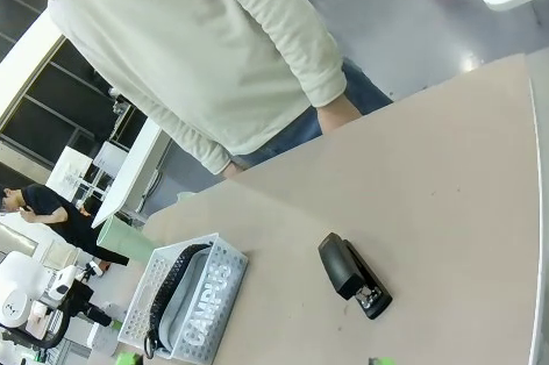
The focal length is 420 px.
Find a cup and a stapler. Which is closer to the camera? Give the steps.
Cup: at (127, 240), depth ≈ 104.3 cm
Stapler: at (355, 277), depth ≈ 40.7 cm
Compare the depths: 40.7 < 104.3
Closer to the camera: stapler
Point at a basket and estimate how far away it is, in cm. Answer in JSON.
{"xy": [187, 296], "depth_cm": 68.4}
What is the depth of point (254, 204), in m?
0.786
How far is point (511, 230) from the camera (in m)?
0.324
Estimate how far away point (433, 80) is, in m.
1.697
